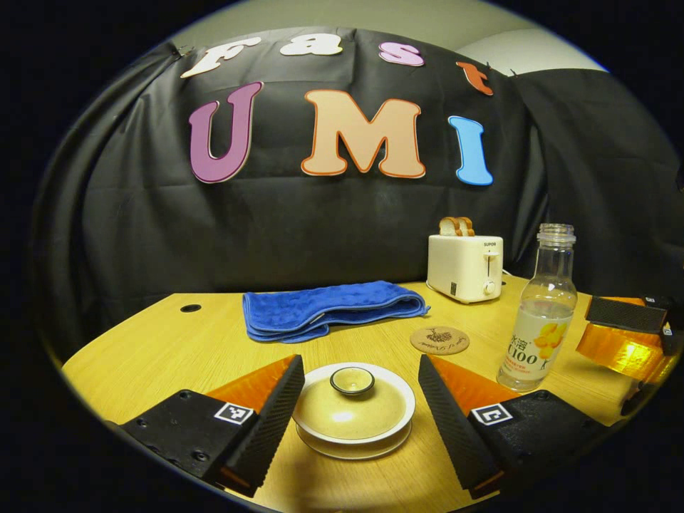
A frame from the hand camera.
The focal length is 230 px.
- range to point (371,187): 0.587 m
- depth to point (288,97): 0.502 m
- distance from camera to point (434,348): 0.267 m
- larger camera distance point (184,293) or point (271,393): point (184,293)
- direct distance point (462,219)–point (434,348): 0.385 m
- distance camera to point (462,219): 0.504 m
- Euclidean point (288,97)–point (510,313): 0.843 m
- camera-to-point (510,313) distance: 0.351 m
